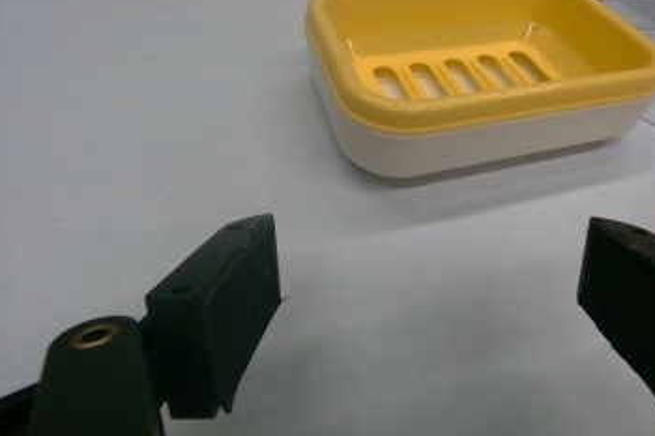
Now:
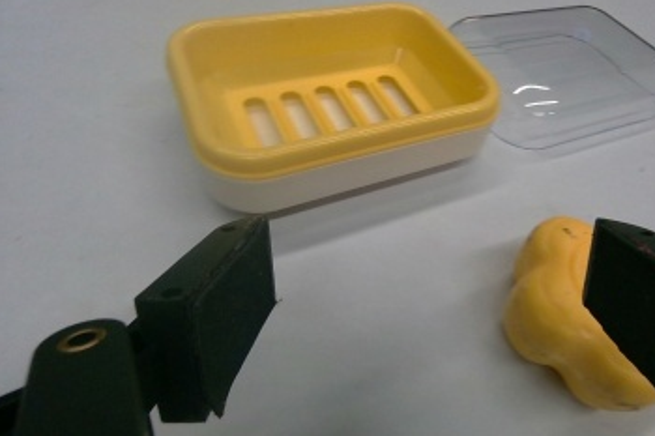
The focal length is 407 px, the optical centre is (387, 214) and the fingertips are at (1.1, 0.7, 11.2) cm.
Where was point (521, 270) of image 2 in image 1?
out of view
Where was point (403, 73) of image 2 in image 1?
[535, 49]
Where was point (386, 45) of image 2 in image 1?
[518, 20]
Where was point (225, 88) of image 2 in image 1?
[356, 56]
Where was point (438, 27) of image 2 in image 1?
out of view
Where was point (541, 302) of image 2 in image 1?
out of view
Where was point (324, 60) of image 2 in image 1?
[455, 33]
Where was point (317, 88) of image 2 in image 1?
[446, 61]
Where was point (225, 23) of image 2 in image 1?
out of view
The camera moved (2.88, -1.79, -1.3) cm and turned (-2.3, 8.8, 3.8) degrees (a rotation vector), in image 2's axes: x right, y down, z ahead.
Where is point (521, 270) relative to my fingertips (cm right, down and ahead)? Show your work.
Same point in image 1: out of view, so can't triangulate
Depth ≈ 14.7 cm
Right of the camera = (x - centre x) · depth / focal length = (521 - 387) · 14.7 / 407 = 4.8 cm
Down from the camera = (y - centre y) · depth / focal length = (270 - 214) · 14.7 / 407 = 2.0 cm
From the fingertips = (right, down, depth) - fingertips = (4.8, 2.0, 14.7) - (1.1, 0.7, 11.2) = (3.7, 1.3, 3.5) cm
If I closed now, would that point be between the fingertips? no
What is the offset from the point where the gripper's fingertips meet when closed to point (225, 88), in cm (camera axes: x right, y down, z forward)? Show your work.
Same point in image 1: (356, 56)
Lens distortion: small
With the camera's turn undone = (356, 56) rotated by (2.3, -8.8, -3.8) degrees = (279, 37)
Parallax in x = 279 - 225 = 54 px
Pixels from centre = 279 - 387 = -108 px
Depth = (focal length · move right - pixels from centre · move ahead) / parallax = (407 · 2.88 - (-108) · (-1.3)) / 54 = (1172.16 - 140.4) / 54 = 1031.76 / 54 = 19.1 cm
Right of the camera = (x - centre x) · depth / focal length = (225 - 387) · 19.1 / 407 = -7.6 cm
Down from the camera = (y - centre y) · depth / focal length = (88 - 214) · 19.1 / 407 = -5.9 cm
From the fingertips = (right, down, depth) - fingertips = (-7.6, -5.9, 19.1) - (1.1, 0.7, 11.2) = (-8.7, -6.6, 7.9) cm
If I closed now, would that point be between the fingertips? no
